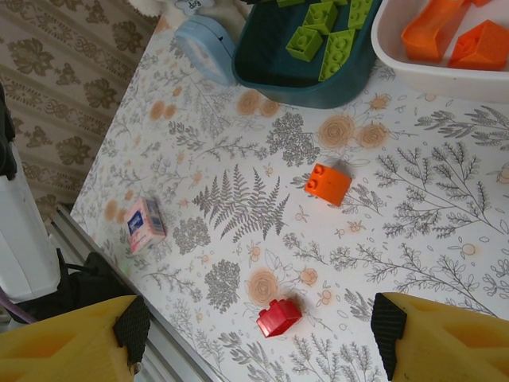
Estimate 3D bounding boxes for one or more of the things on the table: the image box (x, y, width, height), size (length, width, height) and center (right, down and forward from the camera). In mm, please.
1. red toy block: [257, 299, 45, 38]; [34, 25, 31]; [26, 127, 312] mm

